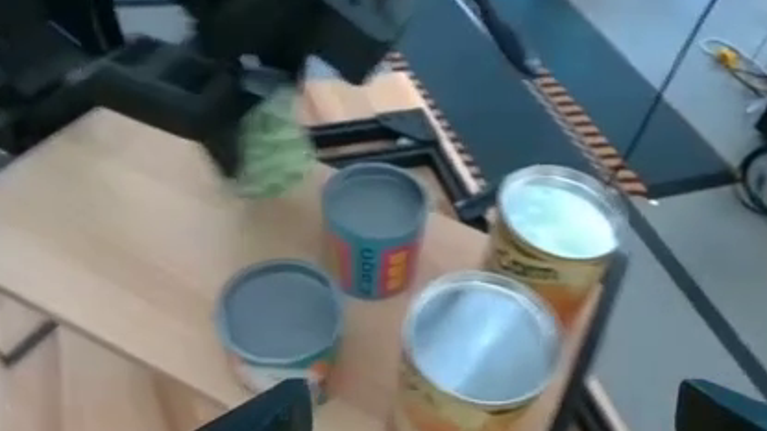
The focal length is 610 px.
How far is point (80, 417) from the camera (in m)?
0.461
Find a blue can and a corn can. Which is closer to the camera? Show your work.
Blue can: pixel (374, 198), depth ≈ 36.3 cm
Corn can: pixel (559, 219), depth ≈ 31.4 cm
Depths: 31.4 < 36.3
Closer: corn can
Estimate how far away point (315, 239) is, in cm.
41.3
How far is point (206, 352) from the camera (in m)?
0.349
